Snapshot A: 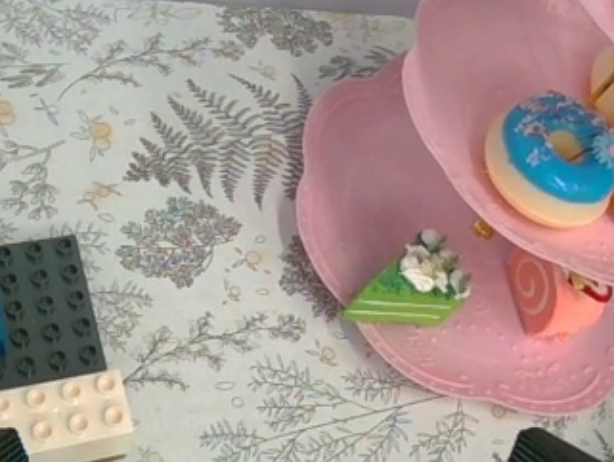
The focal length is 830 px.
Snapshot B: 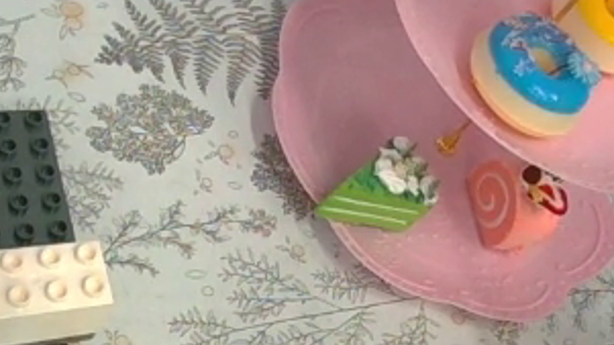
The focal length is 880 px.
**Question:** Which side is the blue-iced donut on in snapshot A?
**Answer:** Right.

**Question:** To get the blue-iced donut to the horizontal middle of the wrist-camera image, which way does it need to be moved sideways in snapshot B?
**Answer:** Left.

